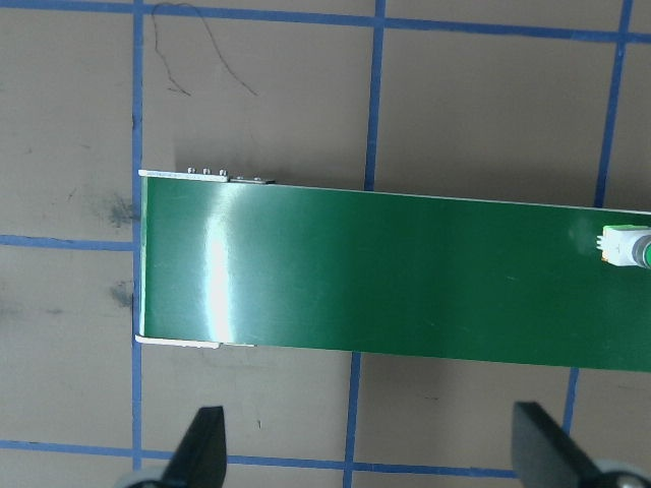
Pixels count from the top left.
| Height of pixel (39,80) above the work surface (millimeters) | 0 |
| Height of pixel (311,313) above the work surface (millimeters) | 69 |
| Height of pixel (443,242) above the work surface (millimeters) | 68 |
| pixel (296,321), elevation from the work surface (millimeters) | 69 |
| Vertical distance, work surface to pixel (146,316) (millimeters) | 70 |
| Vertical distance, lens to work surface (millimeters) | 496 |
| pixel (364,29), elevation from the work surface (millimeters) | 0 |
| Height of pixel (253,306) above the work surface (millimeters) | 69 |
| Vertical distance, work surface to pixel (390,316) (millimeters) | 69 |
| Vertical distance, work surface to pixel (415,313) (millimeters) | 69 |
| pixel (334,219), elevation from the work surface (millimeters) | 68 |
